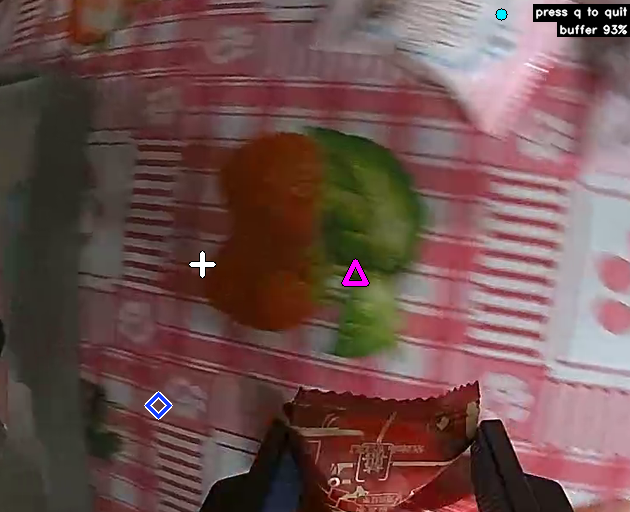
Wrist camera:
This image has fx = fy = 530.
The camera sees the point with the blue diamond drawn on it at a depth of 238 millimetres.
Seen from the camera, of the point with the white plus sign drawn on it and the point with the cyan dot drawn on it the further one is the point with the white plus sign drawn on it.
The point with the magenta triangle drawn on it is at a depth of 204 millimetres.
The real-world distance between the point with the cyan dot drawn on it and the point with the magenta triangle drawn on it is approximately 117 millimetres.
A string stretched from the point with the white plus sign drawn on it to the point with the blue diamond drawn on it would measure 72 millimetres.
